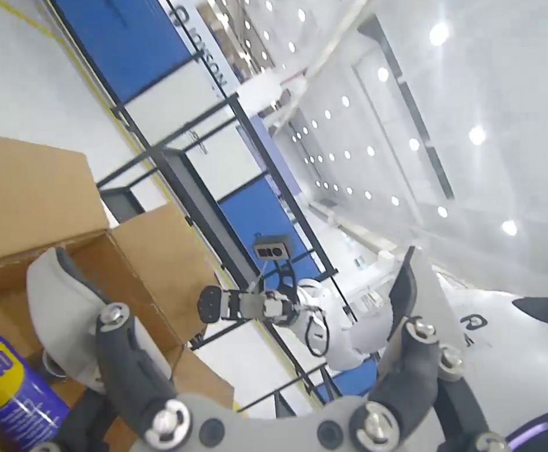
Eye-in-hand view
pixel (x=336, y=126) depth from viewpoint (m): 6.821
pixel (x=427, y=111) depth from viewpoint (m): 5.505
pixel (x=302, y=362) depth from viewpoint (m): 3.804
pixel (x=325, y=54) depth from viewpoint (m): 5.799
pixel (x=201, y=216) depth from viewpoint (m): 1.067
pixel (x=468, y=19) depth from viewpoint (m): 4.040
